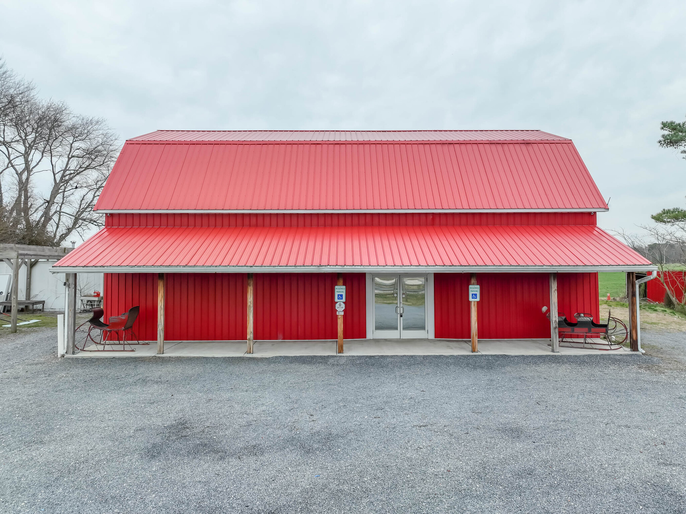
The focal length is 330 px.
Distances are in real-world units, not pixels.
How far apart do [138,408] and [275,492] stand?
3.50 m

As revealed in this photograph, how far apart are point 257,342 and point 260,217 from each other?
12.6 feet

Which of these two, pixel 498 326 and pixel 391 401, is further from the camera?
pixel 498 326

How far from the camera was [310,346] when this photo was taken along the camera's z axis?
31.0ft

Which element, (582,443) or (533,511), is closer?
(533,511)

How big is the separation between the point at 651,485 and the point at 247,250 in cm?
846

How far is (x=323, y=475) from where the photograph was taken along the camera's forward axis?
3814mm

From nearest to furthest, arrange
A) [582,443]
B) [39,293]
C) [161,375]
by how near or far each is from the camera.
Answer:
[582,443]
[161,375]
[39,293]

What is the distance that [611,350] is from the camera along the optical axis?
8.90 m

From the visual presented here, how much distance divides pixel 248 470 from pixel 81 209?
2712cm

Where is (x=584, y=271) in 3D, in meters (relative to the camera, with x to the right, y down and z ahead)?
(6.04, 0.36, 8.38)

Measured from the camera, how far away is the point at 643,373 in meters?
7.32

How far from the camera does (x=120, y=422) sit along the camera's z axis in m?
5.16

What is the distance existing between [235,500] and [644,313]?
1851 centimetres

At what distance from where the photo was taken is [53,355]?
8789 millimetres

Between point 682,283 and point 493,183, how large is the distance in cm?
1297

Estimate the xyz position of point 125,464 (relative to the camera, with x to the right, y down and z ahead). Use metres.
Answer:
(-2.62, 2.51, 4.04)

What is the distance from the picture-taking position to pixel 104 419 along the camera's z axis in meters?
5.27

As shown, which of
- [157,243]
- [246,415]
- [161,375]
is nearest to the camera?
[246,415]

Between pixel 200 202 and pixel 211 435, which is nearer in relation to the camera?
pixel 211 435

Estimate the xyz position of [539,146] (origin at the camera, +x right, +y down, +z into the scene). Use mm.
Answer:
(6950, -3917, 11859)

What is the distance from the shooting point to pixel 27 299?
16.4m

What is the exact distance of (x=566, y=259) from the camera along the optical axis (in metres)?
8.59
